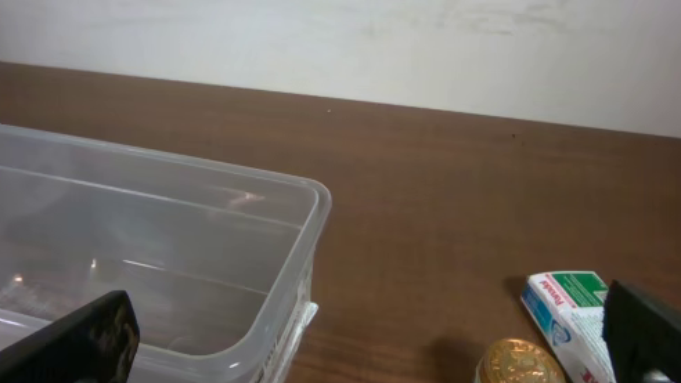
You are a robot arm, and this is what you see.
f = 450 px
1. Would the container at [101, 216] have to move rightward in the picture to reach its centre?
yes
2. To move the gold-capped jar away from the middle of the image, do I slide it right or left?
right
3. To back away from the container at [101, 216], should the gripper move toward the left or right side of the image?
right
